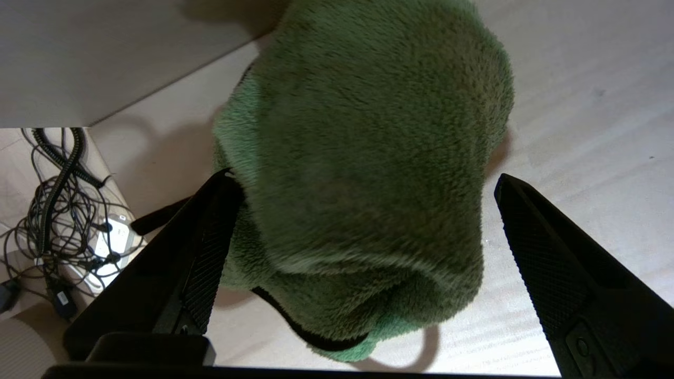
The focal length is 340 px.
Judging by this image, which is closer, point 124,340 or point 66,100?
point 124,340

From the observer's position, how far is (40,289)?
104.3 cm

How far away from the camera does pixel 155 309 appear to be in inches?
2.85

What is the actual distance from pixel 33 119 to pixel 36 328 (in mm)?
1183

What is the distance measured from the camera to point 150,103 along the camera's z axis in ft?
0.551

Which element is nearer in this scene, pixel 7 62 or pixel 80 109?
pixel 7 62

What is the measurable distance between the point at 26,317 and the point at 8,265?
0.606 feet

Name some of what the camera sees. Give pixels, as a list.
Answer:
- cloth (364, 158)

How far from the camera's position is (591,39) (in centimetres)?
14.6

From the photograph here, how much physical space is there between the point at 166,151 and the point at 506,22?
171 mm

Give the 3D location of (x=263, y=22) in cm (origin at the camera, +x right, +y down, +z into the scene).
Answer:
(-3.2, -7.4, 14.7)

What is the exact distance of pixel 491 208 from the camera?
0.166 metres

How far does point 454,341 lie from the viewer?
0.181 metres

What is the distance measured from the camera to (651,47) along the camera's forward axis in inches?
5.69

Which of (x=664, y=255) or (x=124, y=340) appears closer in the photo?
(x=124, y=340)

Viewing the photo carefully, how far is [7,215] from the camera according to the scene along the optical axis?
40.53 inches

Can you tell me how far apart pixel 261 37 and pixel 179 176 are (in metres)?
0.080

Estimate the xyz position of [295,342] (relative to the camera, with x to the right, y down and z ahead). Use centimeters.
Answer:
(-2.4, 8.4, 19.1)
